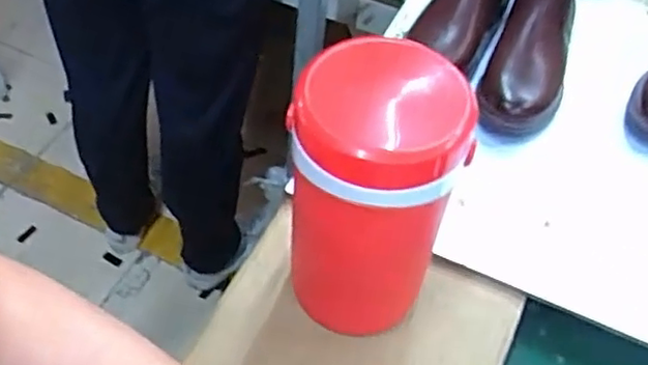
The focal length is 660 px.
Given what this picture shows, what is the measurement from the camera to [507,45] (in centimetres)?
77.4

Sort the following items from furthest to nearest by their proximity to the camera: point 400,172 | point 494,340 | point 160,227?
1. point 160,227
2. point 494,340
3. point 400,172

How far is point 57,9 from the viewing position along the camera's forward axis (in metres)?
1.035

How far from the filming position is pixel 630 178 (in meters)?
0.765

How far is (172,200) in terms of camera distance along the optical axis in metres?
1.325

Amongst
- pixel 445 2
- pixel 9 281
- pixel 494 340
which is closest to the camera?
pixel 9 281

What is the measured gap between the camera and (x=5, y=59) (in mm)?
1839

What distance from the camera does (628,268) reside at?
0.745 m

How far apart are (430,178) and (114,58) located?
2.635 ft

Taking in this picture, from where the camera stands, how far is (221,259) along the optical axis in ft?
4.563

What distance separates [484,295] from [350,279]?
0.496 feet

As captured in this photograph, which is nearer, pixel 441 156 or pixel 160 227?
pixel 441 156

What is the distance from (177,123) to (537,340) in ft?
2.448

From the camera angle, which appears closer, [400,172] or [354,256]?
[400,172]

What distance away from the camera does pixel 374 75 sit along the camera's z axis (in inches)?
17.51

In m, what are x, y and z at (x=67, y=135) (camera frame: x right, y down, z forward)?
(-0.699, -0.129, 1.757)

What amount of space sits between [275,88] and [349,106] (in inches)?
47.73

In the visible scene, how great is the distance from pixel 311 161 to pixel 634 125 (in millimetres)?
477

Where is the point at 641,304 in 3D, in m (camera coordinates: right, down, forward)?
(0.340, 0.131, 0.730)

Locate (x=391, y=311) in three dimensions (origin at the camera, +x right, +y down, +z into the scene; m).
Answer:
(0.055, 0.105, 0.537)

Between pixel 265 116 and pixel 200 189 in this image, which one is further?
pixel 265 116

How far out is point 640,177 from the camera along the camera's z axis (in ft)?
2.500

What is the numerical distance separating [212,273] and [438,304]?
0.879m
